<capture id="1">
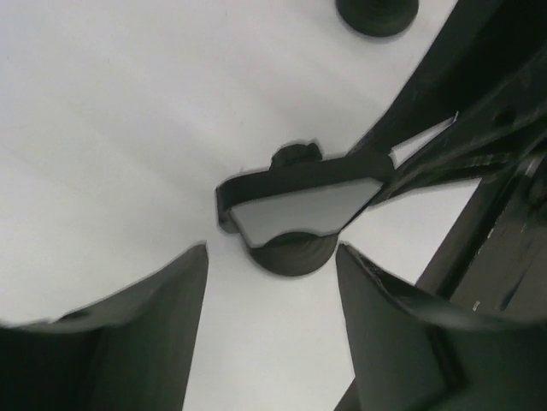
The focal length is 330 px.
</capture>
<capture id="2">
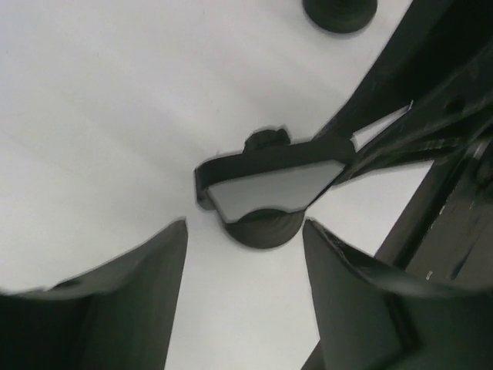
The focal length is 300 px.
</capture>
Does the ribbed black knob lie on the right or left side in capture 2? Right.
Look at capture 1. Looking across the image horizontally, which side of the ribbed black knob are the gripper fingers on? Left.
